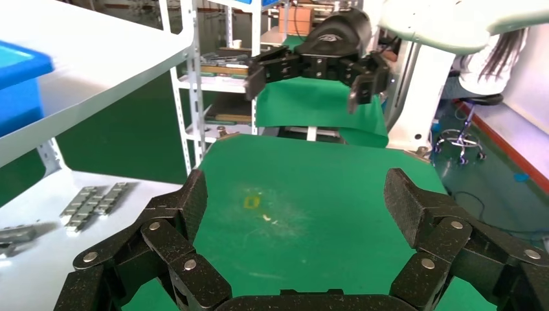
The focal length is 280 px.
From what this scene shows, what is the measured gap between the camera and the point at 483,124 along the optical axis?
270.2cm

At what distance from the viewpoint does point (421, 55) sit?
1.48 meters

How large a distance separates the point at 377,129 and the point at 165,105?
2.29m

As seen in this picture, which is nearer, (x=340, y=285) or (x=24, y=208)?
(x=340, y=285)

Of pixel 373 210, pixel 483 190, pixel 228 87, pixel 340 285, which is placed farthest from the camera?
pixel 483 190

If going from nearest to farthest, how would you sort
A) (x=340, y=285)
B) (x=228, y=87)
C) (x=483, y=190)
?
1. (x=340, y=285)
2. (x=228, y=87)
3. (x=483, y=190)

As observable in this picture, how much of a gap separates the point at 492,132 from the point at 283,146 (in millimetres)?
2688

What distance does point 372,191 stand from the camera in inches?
24.88

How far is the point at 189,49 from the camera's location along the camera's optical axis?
60.9 centimetres

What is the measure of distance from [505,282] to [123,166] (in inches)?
87.42

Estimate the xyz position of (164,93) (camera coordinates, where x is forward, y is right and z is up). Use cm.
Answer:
(311.3, -122.6, 72.5)

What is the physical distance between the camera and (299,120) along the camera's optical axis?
1339mm

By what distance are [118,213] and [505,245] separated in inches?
29.20

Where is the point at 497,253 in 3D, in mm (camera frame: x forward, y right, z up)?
(95, 76, -32)

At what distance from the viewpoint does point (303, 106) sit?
1.31 m

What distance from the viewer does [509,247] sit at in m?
0.09

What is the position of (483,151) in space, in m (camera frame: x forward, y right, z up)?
(2.462, 1.834, 0.062)

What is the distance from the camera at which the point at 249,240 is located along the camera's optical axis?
494 millimetres

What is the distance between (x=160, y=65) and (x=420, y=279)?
0.55 metres

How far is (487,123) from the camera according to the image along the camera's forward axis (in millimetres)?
2654

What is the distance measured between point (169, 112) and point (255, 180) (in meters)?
2.37

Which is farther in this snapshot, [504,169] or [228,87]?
[504,169]

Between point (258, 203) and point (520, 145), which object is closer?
point (258, 203)
